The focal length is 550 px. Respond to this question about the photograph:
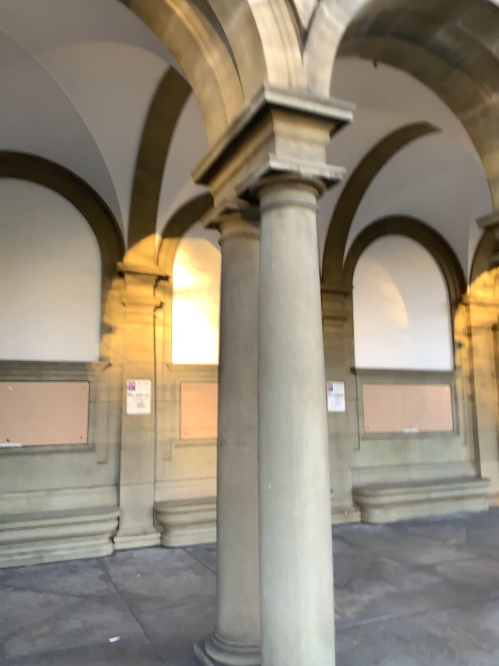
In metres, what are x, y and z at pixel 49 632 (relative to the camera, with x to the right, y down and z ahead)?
(-1.48, 2.27, 4.08)

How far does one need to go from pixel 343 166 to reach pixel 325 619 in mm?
2629

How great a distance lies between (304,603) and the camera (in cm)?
291

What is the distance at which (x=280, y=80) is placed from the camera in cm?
335

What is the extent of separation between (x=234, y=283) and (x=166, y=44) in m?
1.96

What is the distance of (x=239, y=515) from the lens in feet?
11.7

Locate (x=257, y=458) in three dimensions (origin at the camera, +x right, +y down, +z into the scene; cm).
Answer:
(5, 80, 334)

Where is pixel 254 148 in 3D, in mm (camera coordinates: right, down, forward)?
(39, -1097, 3398)

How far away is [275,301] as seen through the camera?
3164mm

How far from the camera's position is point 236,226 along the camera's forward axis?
3.85m

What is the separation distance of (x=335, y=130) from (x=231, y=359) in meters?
1.61

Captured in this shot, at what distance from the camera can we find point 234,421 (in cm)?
366

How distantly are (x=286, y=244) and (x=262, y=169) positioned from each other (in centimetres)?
47

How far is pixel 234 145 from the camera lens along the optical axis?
3688mm

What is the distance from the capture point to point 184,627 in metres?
4.16

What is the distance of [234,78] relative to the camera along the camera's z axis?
12.4 feet

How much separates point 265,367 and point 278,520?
84 cm

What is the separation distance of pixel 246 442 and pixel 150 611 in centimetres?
191
